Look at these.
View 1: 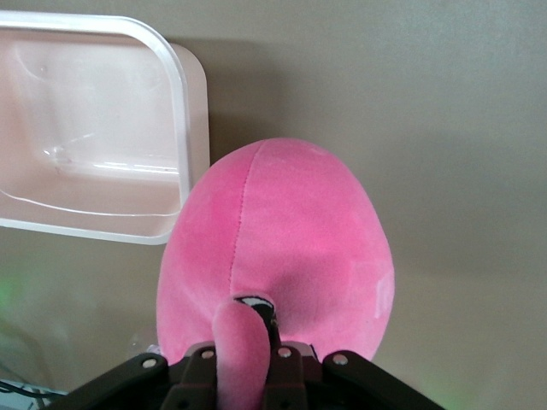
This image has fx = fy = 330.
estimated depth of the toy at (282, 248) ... 17 cm.
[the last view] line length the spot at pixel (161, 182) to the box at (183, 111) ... 21 cm.
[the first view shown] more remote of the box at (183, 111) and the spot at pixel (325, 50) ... The spot at pixel (325, 50).
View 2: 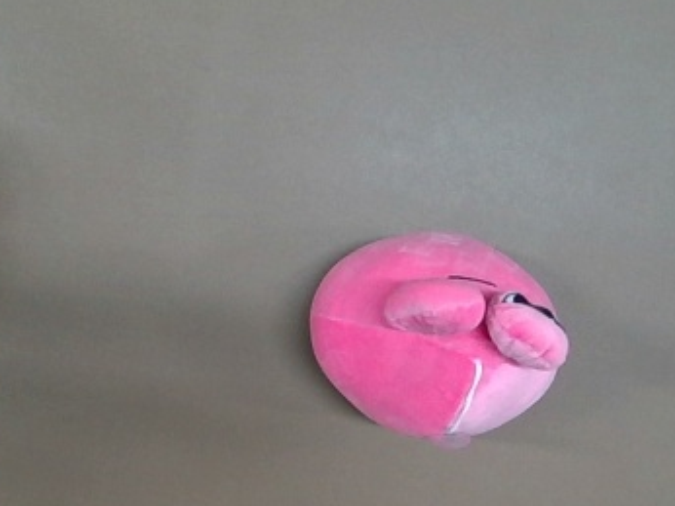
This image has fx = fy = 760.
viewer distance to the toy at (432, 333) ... 48 cm.
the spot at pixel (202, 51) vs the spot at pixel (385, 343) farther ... The spot at pixel (202, 51).
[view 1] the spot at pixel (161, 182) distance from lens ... 49 cm.
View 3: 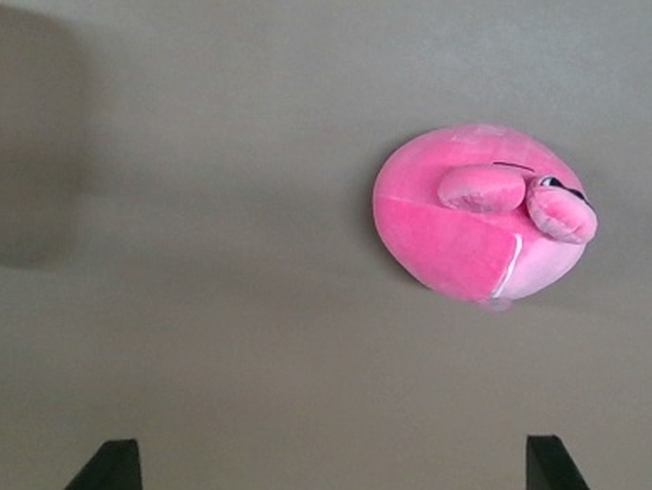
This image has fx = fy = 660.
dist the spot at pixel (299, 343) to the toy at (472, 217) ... 26 cm.
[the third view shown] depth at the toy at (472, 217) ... 49 cm.
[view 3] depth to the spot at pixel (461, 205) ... 46 cm.
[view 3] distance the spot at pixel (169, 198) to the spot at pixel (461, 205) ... 32 cm.
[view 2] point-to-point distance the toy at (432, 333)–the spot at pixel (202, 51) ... 31 cm.
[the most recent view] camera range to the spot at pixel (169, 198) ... 66 cm.
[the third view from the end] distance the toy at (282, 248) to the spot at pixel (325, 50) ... 32 cm.
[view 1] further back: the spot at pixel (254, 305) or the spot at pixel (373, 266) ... The spot at pixel (373, 266).
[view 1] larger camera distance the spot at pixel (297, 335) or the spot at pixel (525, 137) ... The spot at pixel (525, 137).
